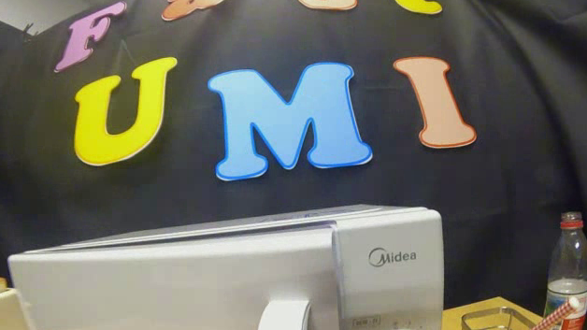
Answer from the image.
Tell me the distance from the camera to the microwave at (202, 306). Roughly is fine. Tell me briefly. I'd say 134 mm.
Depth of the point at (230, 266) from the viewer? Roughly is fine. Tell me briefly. Depth: 136 mm.
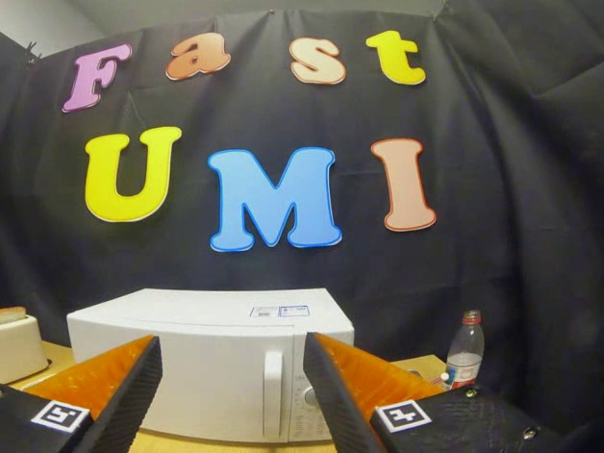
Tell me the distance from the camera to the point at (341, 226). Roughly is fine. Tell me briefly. I'd say 809 mm.
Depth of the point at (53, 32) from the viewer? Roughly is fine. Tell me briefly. Depth: 1278 mm.
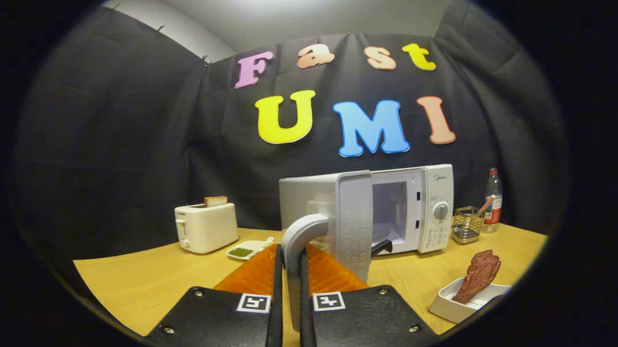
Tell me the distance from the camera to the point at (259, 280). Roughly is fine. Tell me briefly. I'd say 88 mm.
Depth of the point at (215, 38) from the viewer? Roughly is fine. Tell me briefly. Depth: 1688 mm.
